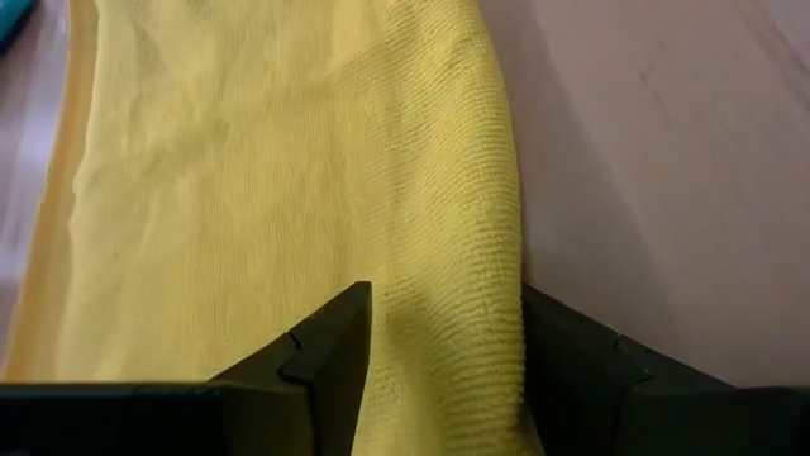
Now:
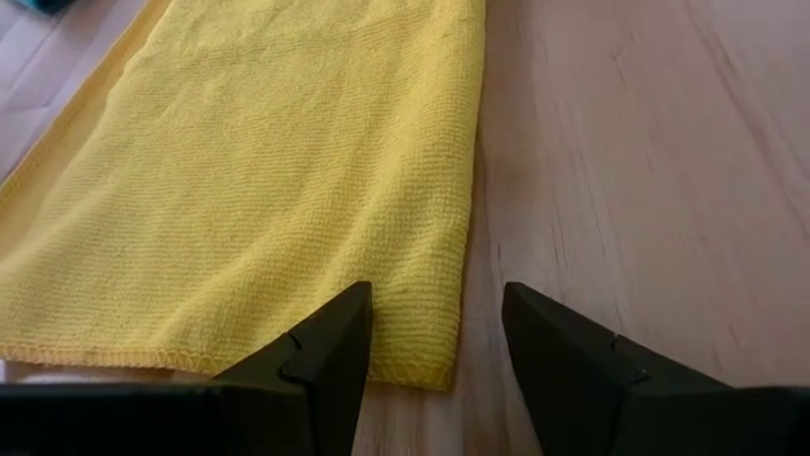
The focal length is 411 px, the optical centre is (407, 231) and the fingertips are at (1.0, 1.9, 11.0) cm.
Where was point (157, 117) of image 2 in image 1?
[138, 243]
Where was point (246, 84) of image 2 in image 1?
[224, 177]
